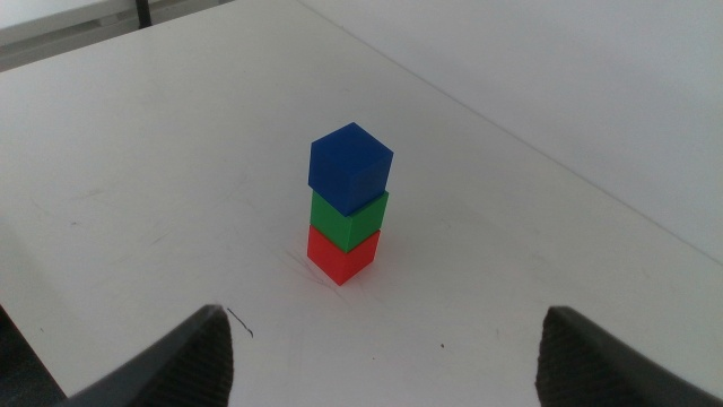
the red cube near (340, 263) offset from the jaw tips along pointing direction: 34 centimeters.
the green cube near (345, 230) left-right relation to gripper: Left.
